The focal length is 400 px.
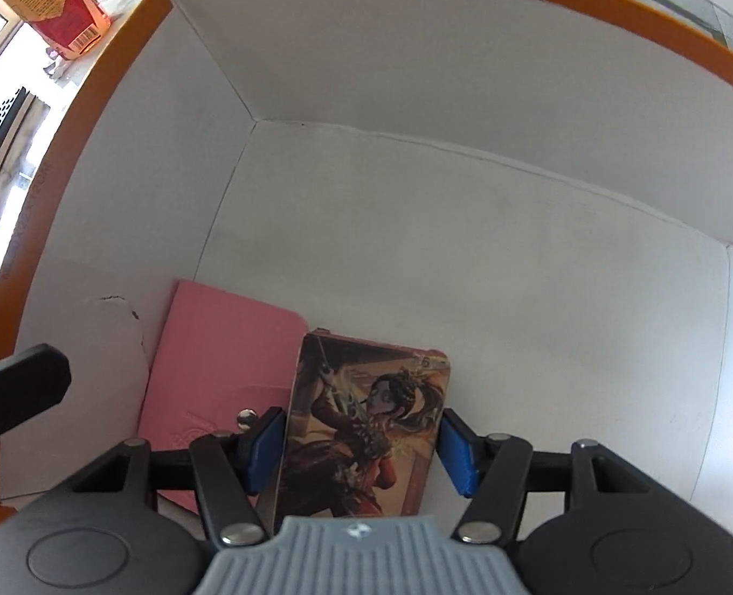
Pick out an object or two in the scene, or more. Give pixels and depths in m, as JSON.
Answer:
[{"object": "illustrated card box", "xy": [362, 427], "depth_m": 0.123}, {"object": "orange-rimmed box", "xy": [98, 93], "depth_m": 0.110}, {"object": "pink wallet", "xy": [218, 367], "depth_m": 0.170}]

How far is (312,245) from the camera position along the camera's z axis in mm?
198

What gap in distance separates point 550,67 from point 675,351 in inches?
5.82

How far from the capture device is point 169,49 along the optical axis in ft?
0.442

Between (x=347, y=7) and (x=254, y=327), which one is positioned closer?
(x=347, y=7)

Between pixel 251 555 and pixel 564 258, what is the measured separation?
18.0 centimetres

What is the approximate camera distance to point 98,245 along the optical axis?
0.442 feet

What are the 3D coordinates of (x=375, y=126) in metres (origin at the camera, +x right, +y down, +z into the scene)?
(0.005, -0.087, 0.194)

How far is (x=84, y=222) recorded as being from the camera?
0.124 metres

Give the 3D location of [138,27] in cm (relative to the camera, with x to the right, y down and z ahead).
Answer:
(-8.8, -10.8, 11.3)

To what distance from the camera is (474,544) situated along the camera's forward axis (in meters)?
0.053

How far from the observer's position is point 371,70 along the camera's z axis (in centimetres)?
15.0

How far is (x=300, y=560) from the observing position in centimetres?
4.8

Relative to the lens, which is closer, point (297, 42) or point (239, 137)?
point (297, 42)

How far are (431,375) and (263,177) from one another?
144mm

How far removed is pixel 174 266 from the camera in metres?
0.186

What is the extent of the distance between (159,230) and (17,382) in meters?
0.113

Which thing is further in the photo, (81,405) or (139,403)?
(139,403)
